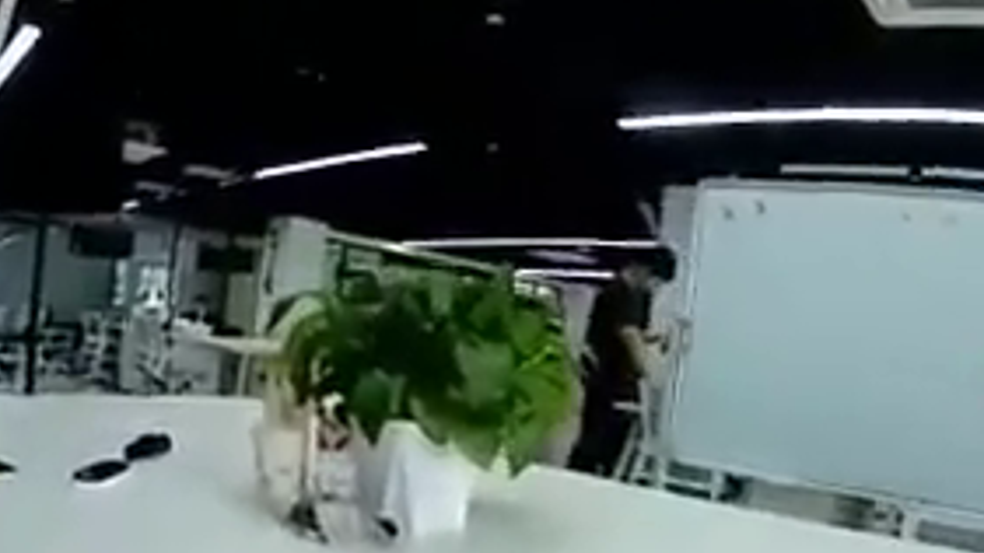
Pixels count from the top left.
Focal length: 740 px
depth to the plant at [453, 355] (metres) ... 0.764
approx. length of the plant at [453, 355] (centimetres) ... 35.7
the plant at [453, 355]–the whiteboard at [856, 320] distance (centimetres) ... 89.7
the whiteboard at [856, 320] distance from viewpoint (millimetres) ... 1324
